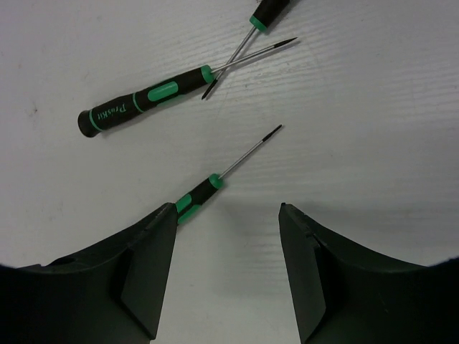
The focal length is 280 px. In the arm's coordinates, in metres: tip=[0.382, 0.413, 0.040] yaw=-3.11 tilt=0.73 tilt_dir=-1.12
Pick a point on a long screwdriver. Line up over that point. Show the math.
Long screwdriver: pixel (144, 100)
Where the gripper would land: (242, 197)
Error right in the picture ≈ -0.056 m
Error up in the picture ≈ 0.059 m
Picture right, in the arm's axes = (cos(yaw), sin(yaw)) = (cos(-3.11), sin(-3.11)) = (-1.000, -0.032)
Picture up, in the arm's axes = (-sin(yaw), cos(yaw)) = (0.032, -1.000)
Move = error right × picture right + error up × picture up = -0.056 × (-1.000, -0.032) + 0.059 × (0.032, -1.000) = (0.058, -0.057) m
Target = tip + move = (0.382, 0.413) + (0.058, -0.057) = (0.440, 0.356) m
Length of the move = √(0.058² + (-0.057)²) = 0.081 m
Already lined up (within 0.02 m)? 0.081 ≥ 0.02, so no
